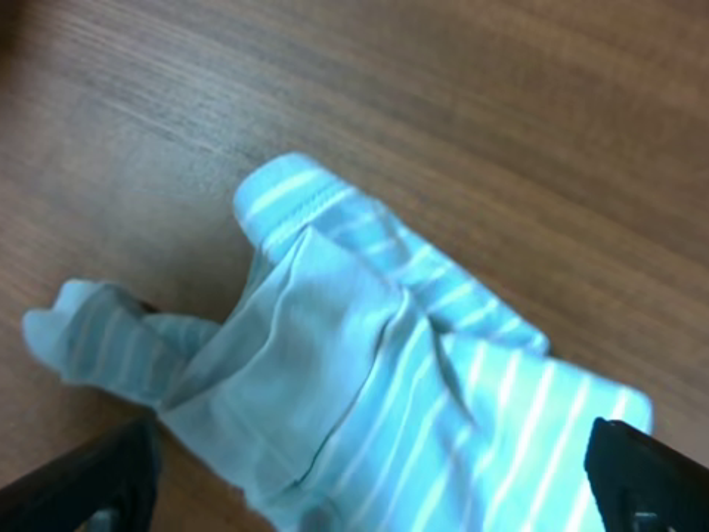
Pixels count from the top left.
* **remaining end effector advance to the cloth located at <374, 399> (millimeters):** 34
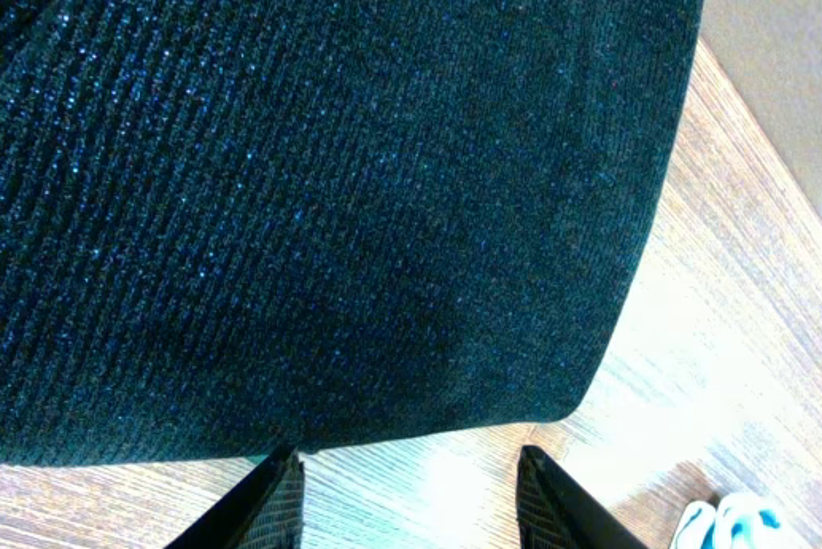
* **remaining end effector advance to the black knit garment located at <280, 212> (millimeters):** 29
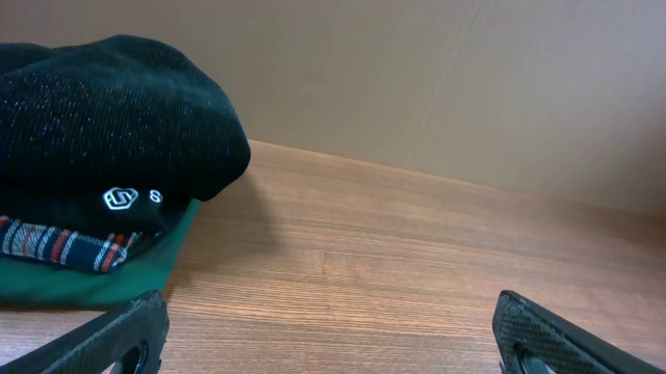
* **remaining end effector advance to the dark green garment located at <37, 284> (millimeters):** 116
